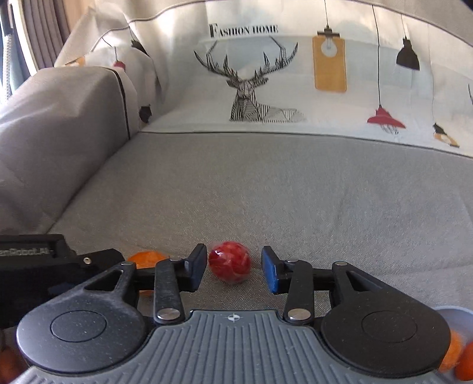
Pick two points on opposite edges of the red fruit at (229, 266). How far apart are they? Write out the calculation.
Real span ≈ 3.2 cm
Opposite edges: (229, 241), (229, 284)
Apparent span = 284 - 241 = 43 px
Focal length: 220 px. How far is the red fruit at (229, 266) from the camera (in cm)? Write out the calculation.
Depth = focal length · real span / apparent span = 220 · 3.2 / 43 = 16.4 cm
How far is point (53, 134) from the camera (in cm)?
18.4
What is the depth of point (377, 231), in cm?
17.5
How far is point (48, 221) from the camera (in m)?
0.190
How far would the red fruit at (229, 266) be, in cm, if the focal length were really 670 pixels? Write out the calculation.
Depth = focal length · real span / apparent span = 670 · 3.2 / 43 = 49.9 cm
